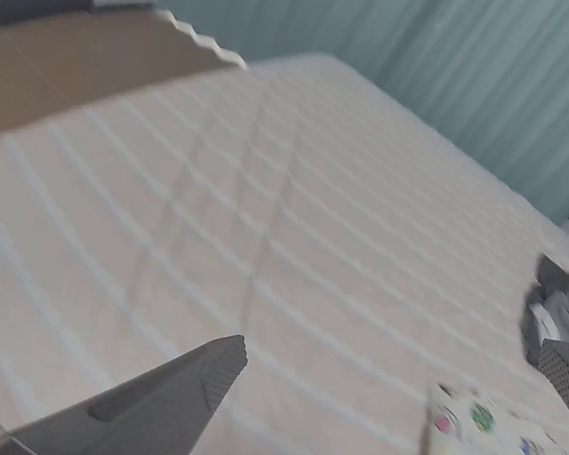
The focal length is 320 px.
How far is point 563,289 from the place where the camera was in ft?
1.957

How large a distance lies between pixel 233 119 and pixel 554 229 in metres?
1.363

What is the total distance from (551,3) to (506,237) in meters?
1.143

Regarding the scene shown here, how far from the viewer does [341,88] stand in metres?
1.074

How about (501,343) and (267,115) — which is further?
(267,115)

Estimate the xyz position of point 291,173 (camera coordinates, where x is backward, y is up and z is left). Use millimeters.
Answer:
(-649, 109, -12)

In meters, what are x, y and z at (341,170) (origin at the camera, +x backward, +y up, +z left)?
(-0.727, 0.134, -0.130)

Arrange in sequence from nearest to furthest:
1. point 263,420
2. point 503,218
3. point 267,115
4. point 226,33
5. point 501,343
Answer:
point 263,420 → point 501,343 → point 267,115 → point 503,218 → point 226,33

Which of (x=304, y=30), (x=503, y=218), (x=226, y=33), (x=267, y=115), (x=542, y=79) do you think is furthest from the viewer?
(x=226, y=33)

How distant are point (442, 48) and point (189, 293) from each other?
58.66 inches

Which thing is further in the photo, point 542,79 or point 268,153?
point 542,79

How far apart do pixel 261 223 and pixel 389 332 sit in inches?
10.69

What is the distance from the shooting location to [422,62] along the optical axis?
129.9 cm

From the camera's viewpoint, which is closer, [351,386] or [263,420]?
[263,420]

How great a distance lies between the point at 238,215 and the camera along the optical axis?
0.528m

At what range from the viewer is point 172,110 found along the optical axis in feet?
2.087

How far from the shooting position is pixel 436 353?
1.537 ft

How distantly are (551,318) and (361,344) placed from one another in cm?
49.6

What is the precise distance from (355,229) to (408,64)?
1.182m

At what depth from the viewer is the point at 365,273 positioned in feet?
1.779

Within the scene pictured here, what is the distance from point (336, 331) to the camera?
1.471ft

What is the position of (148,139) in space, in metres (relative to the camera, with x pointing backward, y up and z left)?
(-0.560, 0.148, 0.250)

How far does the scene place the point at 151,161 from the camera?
1.746 ft
